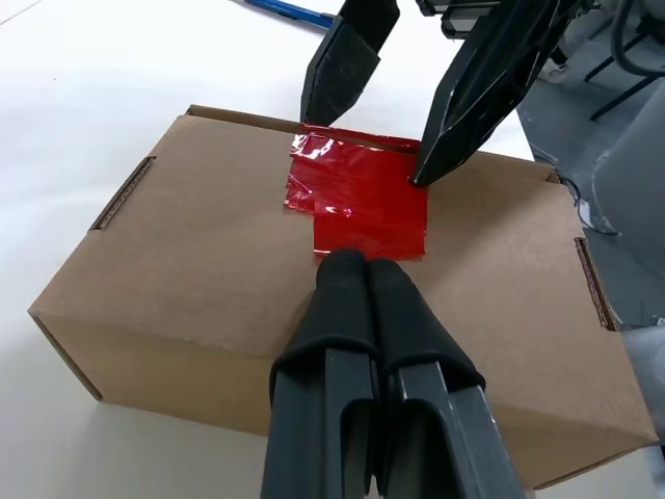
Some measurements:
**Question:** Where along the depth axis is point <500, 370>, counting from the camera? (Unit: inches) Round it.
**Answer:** Roughly 4 inches.

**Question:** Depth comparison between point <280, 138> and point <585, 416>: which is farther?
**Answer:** Point <280, 138>.

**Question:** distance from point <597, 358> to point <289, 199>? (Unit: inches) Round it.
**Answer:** Roughly 4 inches.

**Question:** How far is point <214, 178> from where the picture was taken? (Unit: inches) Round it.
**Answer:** Roughly 5 inches.

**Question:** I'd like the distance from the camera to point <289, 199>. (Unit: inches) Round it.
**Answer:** Roughly 5 inches.

